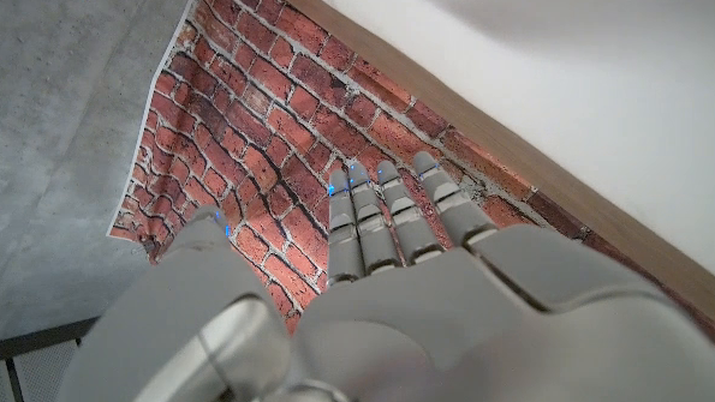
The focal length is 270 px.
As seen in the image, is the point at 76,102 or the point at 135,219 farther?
the point at 135,219

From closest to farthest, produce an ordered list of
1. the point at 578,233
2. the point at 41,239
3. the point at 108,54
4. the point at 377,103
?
the point at 578,233
the point at 377,103
the point at 108,54
the point at 41,239

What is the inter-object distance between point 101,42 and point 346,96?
2.271ft

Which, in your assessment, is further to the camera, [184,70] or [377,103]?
[184,70]

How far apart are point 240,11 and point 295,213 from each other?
640 mm

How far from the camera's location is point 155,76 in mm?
792

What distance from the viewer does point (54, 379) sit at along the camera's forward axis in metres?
1.011

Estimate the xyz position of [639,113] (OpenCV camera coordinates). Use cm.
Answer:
(17.8, -5.1, 18.1)

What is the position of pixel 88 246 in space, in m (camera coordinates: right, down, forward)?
(-1.069, 0.167, 0.996)

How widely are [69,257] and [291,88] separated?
1.089 m

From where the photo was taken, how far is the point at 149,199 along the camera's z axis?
910 millimetres

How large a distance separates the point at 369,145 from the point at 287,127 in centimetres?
26.7

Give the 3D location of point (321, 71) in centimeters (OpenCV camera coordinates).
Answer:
(-9.5, -30.7, 69.2)

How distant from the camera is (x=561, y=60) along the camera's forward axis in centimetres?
19.3

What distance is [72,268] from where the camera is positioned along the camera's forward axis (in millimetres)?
1010

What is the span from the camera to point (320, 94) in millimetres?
690

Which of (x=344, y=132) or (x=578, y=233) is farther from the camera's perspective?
(x=344, y=132)

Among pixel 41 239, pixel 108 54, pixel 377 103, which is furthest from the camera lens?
pixel 41 239

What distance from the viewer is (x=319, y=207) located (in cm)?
59.0

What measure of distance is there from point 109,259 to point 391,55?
1369 millimetres

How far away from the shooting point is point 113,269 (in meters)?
1.132

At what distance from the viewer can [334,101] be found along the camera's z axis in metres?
0.672

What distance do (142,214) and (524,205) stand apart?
1.158 meters
